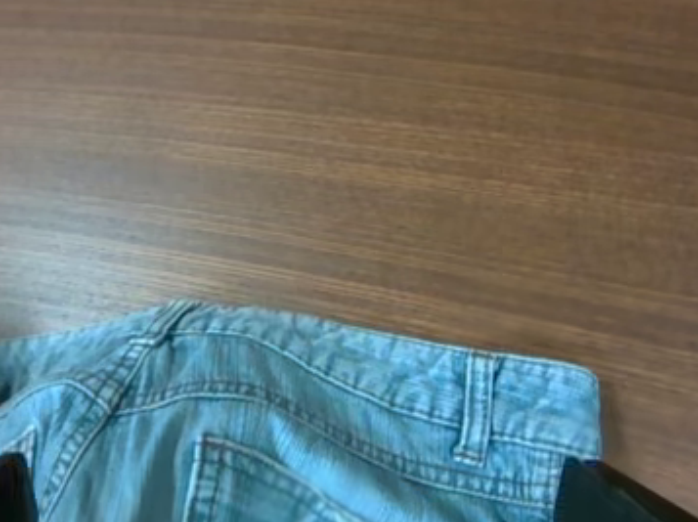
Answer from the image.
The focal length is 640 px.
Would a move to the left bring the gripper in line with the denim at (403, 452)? Nope
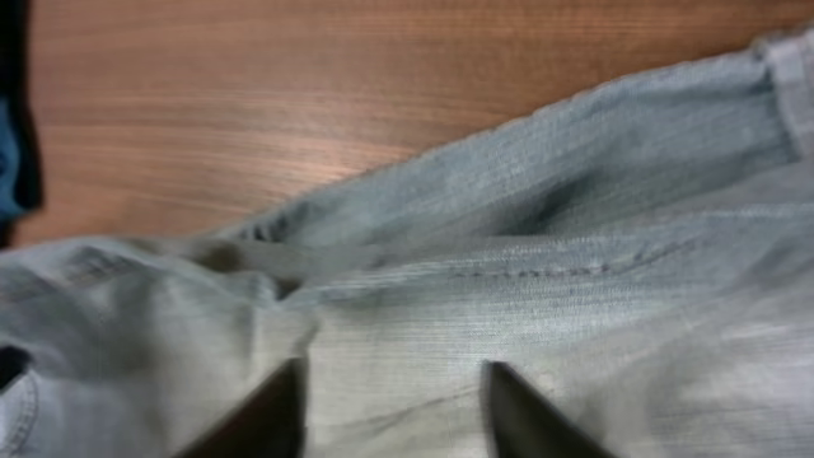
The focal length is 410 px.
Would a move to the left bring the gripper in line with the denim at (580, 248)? Nope
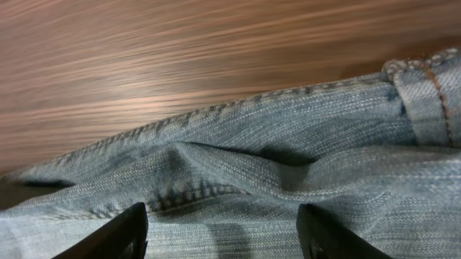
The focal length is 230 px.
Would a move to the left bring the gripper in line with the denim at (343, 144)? Nope
